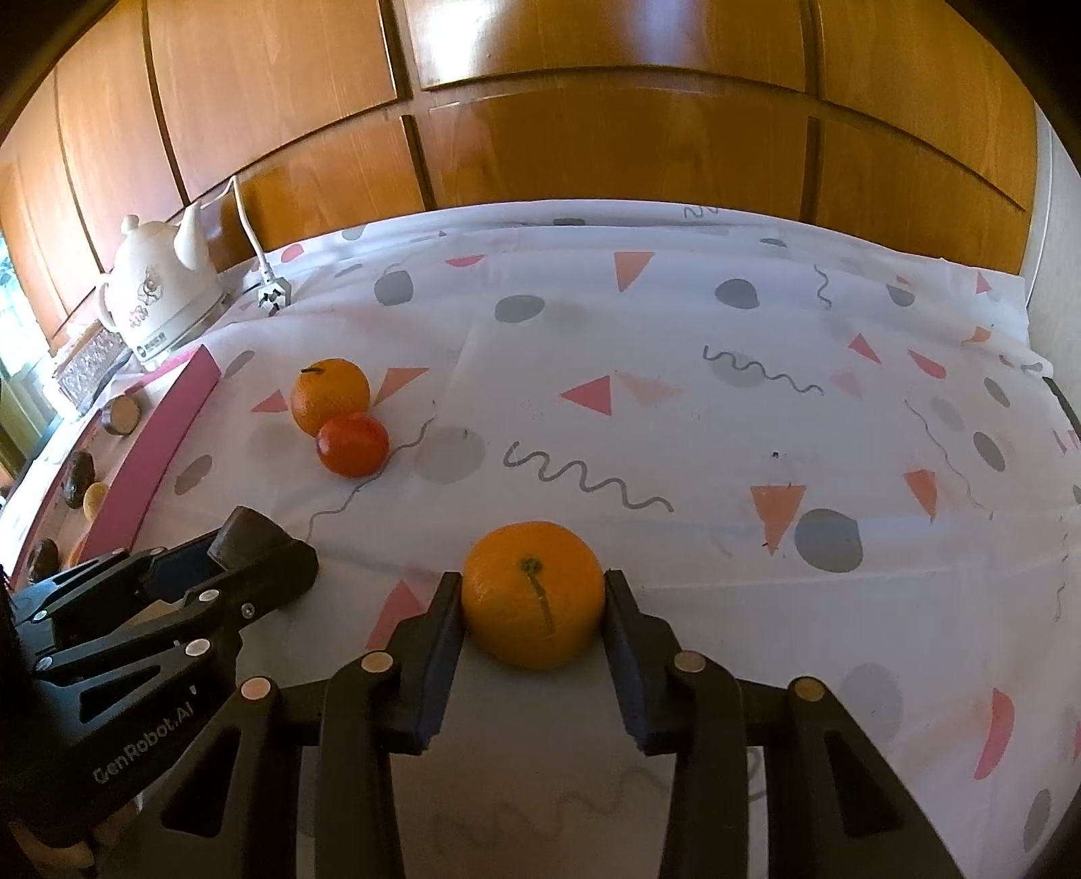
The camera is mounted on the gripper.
I'd like to know the width of the orange @ (x=531, y=578). Use millimeters. A rough figure will do. Leave out the unit.
Answer: 37
Find the real distance, not the image one, between the orange @ (x=531, y=578) and the small red fruit @ (x=350, y=443). Use millimeters. A rough figure will do. Leave out the unit.
Answer: 99
Distance of the orange @ (x=531, y=578) from the lens? Use millimeters. A rough figure will do. Leave out the unit.
Answer: 98
